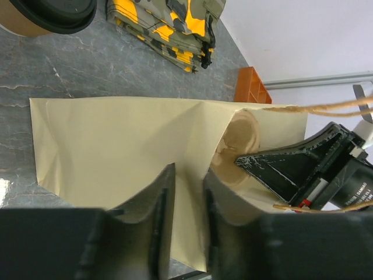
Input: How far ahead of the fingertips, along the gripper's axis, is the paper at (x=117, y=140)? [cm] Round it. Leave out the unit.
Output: 4
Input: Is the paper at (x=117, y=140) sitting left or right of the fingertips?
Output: left
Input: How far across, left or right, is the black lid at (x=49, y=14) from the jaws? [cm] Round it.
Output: 12 left
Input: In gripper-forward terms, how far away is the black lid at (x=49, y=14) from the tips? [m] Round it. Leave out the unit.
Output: 0.14
